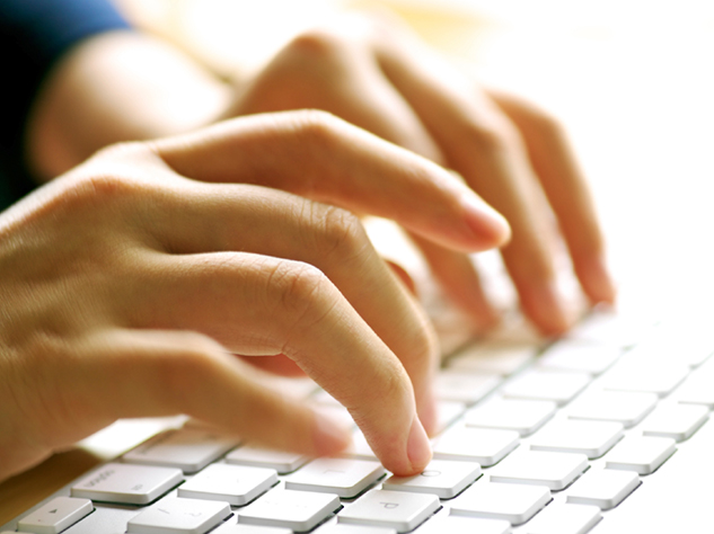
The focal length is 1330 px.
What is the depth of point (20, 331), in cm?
18.7
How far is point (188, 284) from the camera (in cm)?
18.7
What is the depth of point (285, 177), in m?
0.21
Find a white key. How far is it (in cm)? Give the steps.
Position in the image: (183, 450)
Edges: (123, 456), (238, 442)
Size in pixels = √((238 − 123)² + (456 − 442)²) = 116 px
True size ≈ 1.7 cm
Distance from the camera = focal length × true size / size in pixels = 1330 × 1.7 / 116 = 19.5 cm
